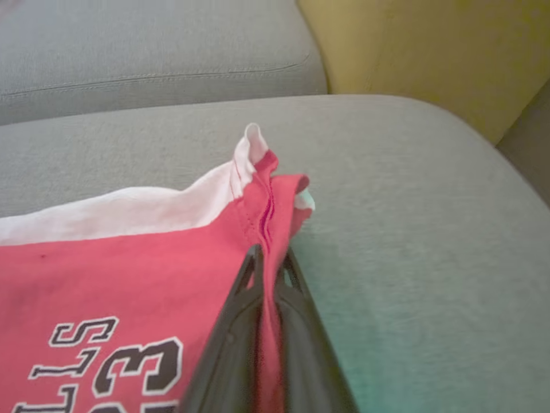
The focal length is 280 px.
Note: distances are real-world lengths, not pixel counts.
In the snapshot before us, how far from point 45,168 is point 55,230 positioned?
0.08 metres

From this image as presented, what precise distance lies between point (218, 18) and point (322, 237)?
42.4cm

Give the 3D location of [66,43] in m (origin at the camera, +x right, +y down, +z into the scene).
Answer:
(-0.300, -0.235, 0.404)

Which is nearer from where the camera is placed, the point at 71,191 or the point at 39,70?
the point at 71,191

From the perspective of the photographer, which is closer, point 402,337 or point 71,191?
point 402,337

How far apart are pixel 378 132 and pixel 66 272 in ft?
0.84

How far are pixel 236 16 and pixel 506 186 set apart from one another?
43.6 cm

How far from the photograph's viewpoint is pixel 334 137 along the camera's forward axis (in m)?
0.25

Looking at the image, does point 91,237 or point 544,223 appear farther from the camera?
point 544,223

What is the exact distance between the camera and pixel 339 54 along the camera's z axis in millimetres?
444

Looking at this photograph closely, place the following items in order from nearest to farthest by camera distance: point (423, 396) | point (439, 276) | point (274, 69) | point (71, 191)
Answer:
point (423, 396) → point (439, 276) → point (71, 191) → point (274, 69)

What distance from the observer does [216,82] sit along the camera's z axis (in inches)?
15.54

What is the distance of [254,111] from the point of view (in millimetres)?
281

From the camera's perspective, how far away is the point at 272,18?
1.533ft

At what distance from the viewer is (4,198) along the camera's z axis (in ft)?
0.64

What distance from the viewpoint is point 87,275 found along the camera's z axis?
14.5 centimetres

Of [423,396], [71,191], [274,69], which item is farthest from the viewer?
[274,69]

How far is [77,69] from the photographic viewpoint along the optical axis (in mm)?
381

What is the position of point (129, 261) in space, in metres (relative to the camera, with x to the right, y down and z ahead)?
(-0.081, 0.031, 0.153)

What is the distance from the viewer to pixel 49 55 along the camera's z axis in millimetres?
391

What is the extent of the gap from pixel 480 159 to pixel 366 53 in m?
0.23

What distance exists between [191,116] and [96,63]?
22.2 cm

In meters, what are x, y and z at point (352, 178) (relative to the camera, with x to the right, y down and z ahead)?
(0.057, -0.020, 0.214)
